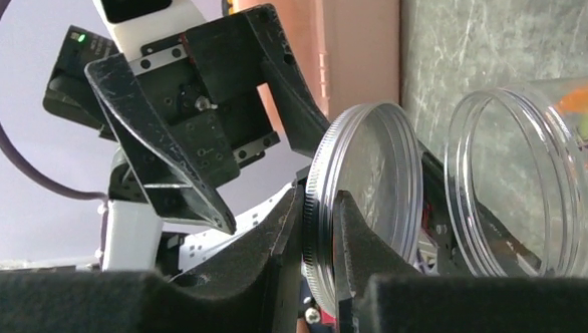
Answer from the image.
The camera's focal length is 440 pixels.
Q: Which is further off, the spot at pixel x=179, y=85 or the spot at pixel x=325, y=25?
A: Farther: the spot at pixel x=325, y=25
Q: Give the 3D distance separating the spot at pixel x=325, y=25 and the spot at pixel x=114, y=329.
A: Best guess: 0.530 metres.
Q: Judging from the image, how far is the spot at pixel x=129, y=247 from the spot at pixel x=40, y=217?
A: The distance is about 0.523 metres.
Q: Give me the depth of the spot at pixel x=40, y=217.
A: Approximately 0.906 metres.
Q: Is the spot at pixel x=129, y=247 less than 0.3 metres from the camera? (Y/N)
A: N
